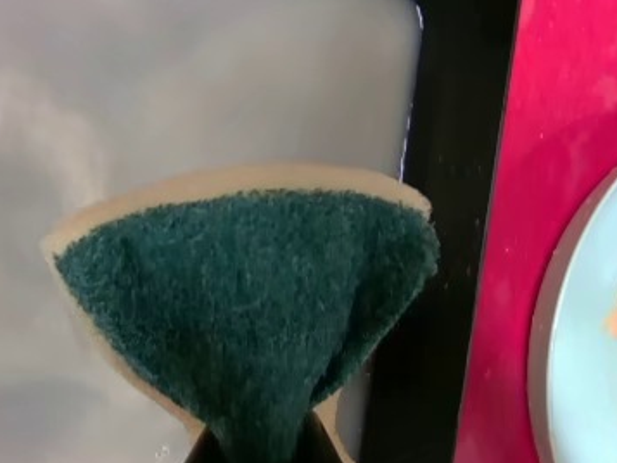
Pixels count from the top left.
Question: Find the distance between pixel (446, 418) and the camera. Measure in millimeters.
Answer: about 150 millimetres

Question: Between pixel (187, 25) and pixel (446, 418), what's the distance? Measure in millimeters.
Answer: about 133 millimetres

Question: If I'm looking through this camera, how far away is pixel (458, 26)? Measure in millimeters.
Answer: about 172 millimetres

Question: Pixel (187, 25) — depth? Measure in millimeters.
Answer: about 164 millimetres

